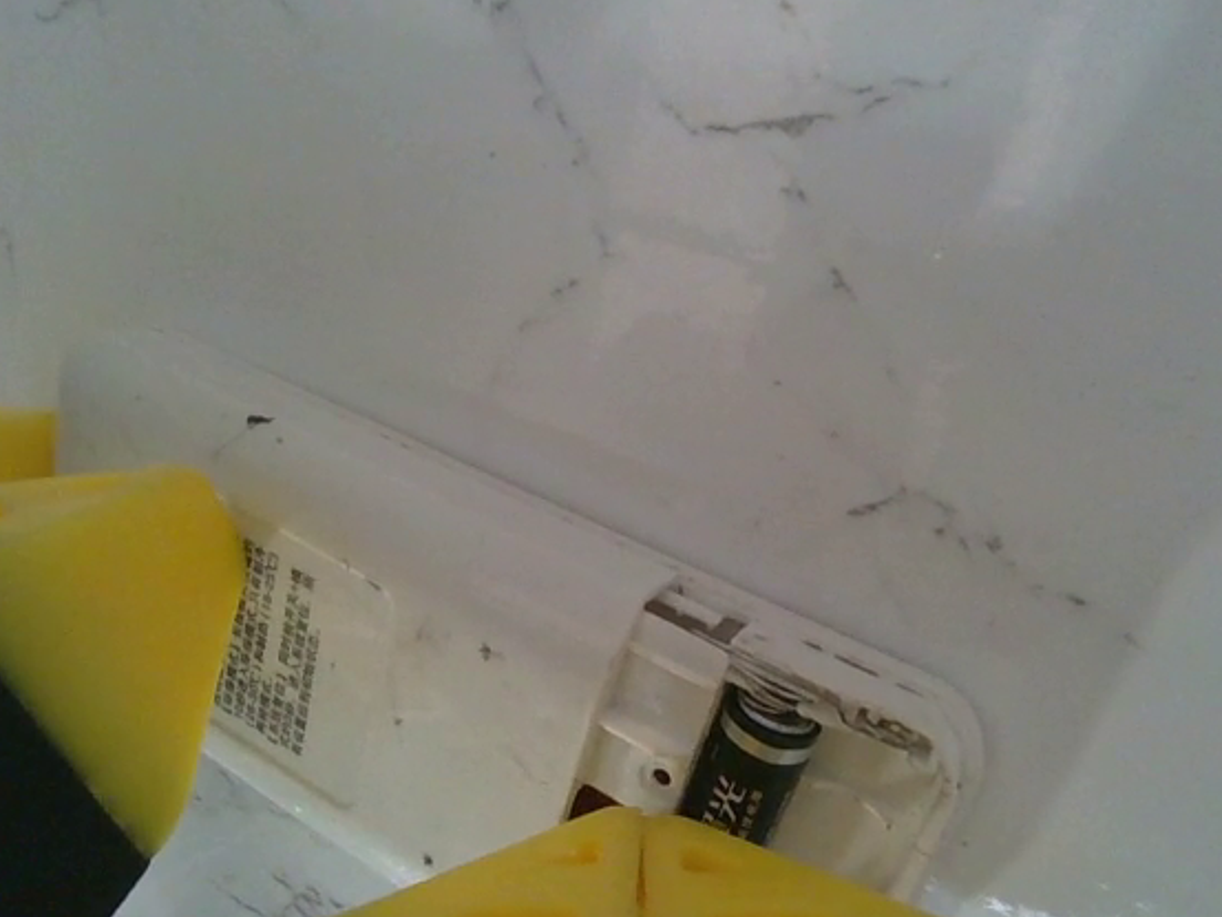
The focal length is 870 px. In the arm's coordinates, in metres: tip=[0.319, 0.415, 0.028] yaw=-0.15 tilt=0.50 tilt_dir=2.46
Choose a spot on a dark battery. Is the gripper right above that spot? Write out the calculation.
Dark battery: pixel (754, 761)
Where the gripper would land: (695, 794)
Error right in the picture: about 0.012 m
Error up in the picture: about 0.013 m
Picture right, in the arm's axes = (cos(yaw), sin(yaw)) = (cos(-0.15), sin(-0.15)) = (0.989, -0.149)
Picture up, in the arm's axes = (-sin(yaw), cos(yaw)) = (0.149, 0.989)
Move = error right * picture right + error up * picture up = 0.012 * (0.989, -0.149) + 0.013 * (0.149, 0.989) = (0.014, 0.011) m
New position = tip + move = (0.319, 0.415) + (0.014, 0.011) = (0.333, 0.426) m
Distance to move = sqrt(0.014^2 + 0.011^2) = 0.018 m
Lined up (within 0.02 m)? 0.018 < 0.02, so yes
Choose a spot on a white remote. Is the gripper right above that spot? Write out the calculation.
White remote: pixel (487, 624)
Where the gripper would land: (695, 794)
Error right in the picture: about -0.016 m
Error up in the picture: about 0.025 m
Picture right, in the arm's axes = (cos(yaw), sin(yaw)) = (cos(-0.15), sin(-0.15)) = (0.989, -0.149)
Picture up, in the arm's axes = (-sin(yaw), cos(yaw)) = (0.149, 0.989)
Move = error right * picture right + error up * picture up = -0.016 * (0.989, -0.149) + 0.025 * (0.149, 0.989) = (-0.012, 0.027) m
New position = tip + move = (0.319, 0.415) + (-0.012, 0.027) = (0.307, 0.442) m
Distance to move = sqrt((-0.012)^2 + 0.027^2) = 0.030 m
Lined up (within 0.02 m)? 0.030 >= 0.02, so no
